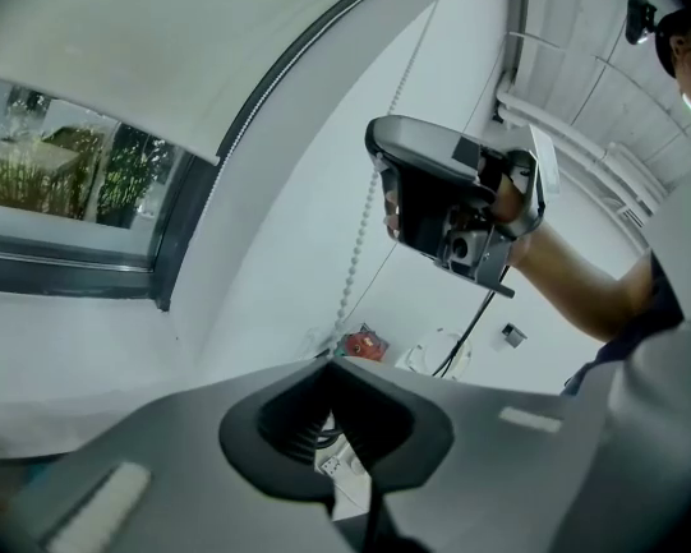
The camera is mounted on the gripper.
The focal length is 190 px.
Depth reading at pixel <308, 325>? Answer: 82 centimeters.
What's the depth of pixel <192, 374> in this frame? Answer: 39 centimeters.
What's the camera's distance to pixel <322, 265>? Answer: 55 centimeters.
